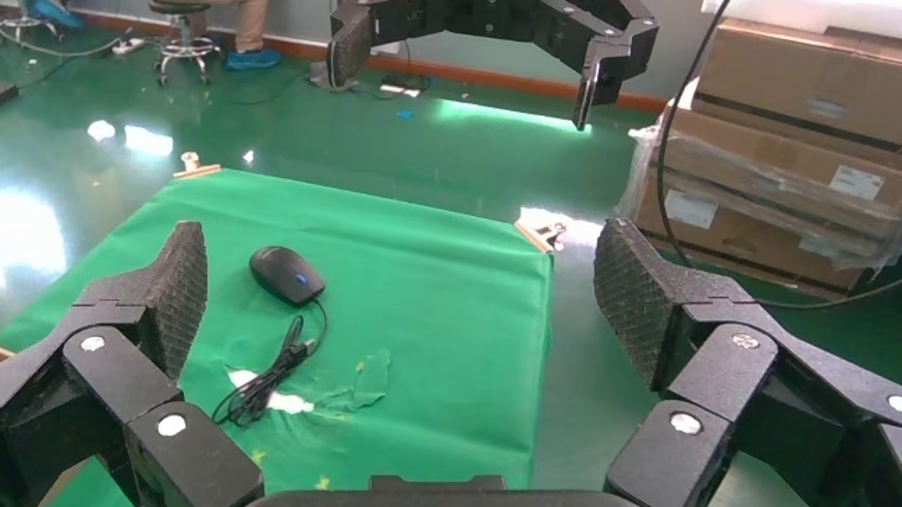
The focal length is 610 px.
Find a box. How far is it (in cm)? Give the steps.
Location: (837, 91)
Edge pixels: (821, 146), (852, 36)
Size in the image = sqrt((852 - 821)^2 + (146 - 36)^2) = 114 px
Actual size ≈ 31.1 cm
Distance = focal length * actual size / size in the image = 610 * 31.1 / 114 = 166.4 cm
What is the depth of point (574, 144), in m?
2.749
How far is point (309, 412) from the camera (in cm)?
61.1
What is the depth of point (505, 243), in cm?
84.9
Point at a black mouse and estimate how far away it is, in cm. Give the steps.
Location: (287, 276)
Edge pixels: (269, 291), (303, 258)
Size in the image = sqrt((303 - 269)^2 + (291 - 258)^2) = 47 px
Actual size ≈ 6.1 cm
Distance = focal length * actual size / size in the image = 610 * 6.1 / 47 = 79.2 cm
